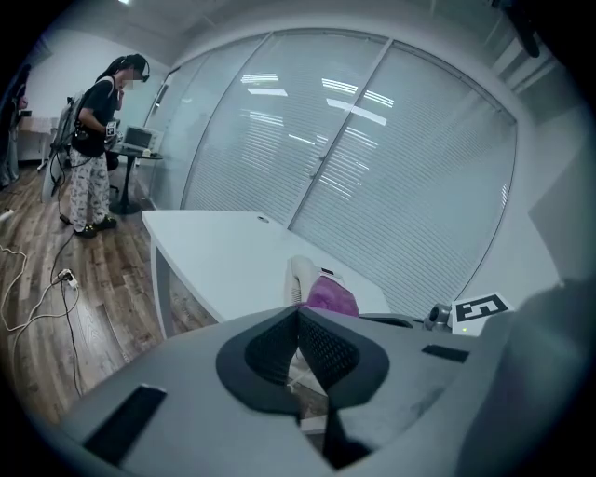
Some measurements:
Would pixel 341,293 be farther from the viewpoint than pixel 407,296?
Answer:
No
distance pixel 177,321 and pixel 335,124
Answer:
About 59.5 inches.
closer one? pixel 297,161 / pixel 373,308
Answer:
That's pixel 373,308.
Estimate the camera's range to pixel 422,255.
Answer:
It's about 23.2 inches away.
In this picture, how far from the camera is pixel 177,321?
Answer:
25.9 inches from the camera.
